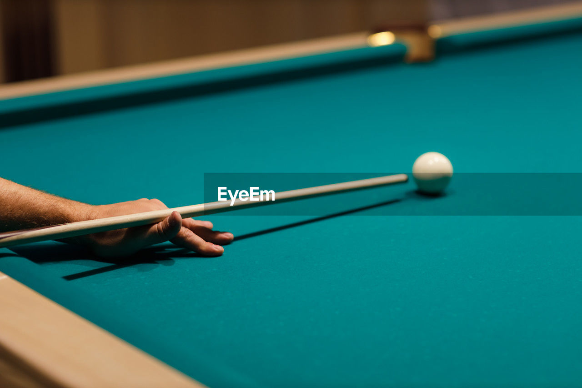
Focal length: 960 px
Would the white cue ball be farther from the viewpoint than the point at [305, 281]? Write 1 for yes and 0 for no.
1
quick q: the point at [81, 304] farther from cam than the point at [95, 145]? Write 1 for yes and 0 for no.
0
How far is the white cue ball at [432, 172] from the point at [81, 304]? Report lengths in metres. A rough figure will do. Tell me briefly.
approx 0.7 m
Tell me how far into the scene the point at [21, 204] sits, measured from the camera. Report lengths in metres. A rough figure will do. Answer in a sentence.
It's roughly 1.3 m from the lens.
